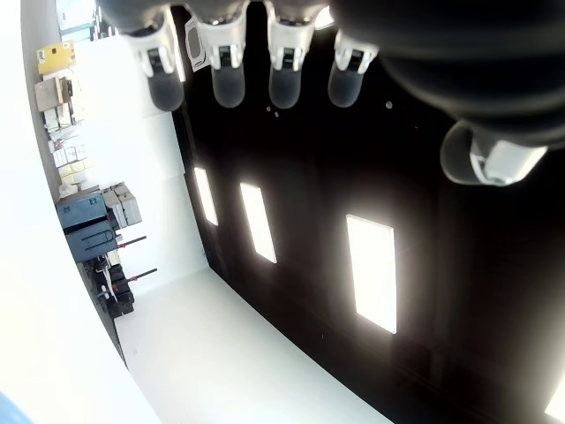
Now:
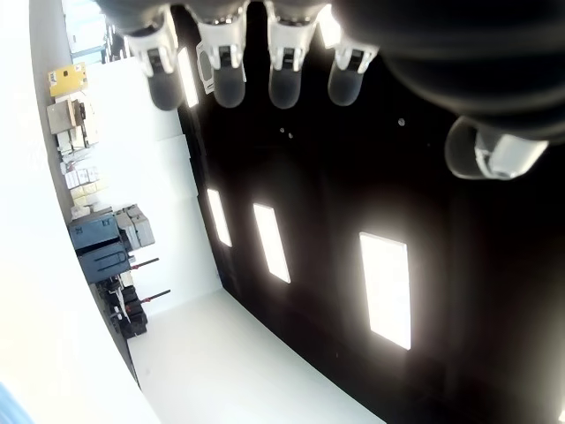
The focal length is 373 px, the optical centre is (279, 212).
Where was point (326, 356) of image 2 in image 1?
[311, 337]
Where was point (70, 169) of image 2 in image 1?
[58, 147]
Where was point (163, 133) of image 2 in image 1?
[150, 110]
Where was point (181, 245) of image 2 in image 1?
[168, 223]
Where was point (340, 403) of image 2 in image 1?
[325, 385]
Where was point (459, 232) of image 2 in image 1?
[447, 218]
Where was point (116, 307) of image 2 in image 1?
[103, 286]
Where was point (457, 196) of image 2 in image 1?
[446, 182]
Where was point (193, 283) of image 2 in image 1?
[179, 262]
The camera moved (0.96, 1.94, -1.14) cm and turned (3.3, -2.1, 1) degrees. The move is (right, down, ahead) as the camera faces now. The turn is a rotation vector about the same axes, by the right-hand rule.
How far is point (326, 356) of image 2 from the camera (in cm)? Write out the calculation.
Same point in image 1: (311, 337)
Lens distortion: too large to triangulate
Estimated depth: about 583.7 cm
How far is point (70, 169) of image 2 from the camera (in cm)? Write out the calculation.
Same point in image 1: (58, 147)
Lens distortion: too large to triangulate
Estimated depth: about 643.6 cm
